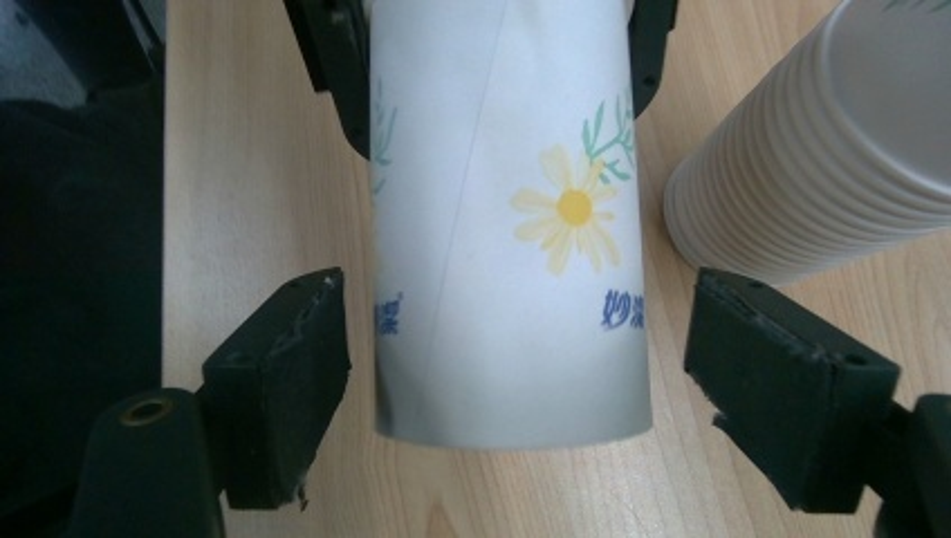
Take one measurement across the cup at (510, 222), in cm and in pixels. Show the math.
Real size ~ 4.5 cm
Edges: (374, 226), (639, 219)
Apparent size = sqrt((639 - 374)**2 + (226 - 219)**2) = 265 px
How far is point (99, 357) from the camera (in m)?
0.23
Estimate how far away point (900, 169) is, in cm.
12.2
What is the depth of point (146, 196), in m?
0.27
